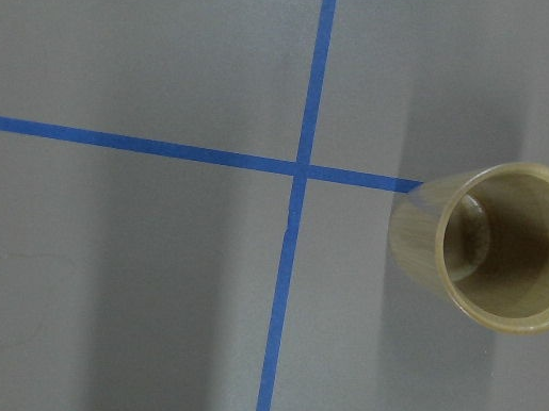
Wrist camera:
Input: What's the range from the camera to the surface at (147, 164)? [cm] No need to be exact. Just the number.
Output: 36
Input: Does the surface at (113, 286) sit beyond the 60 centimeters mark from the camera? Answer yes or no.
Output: No
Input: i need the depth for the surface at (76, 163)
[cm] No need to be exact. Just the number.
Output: 37
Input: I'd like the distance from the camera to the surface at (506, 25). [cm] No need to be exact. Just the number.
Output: 35
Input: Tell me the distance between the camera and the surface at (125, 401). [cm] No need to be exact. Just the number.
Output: 36
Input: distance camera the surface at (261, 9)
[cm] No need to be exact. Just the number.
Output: 36
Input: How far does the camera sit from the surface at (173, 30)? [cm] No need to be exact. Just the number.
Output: 36
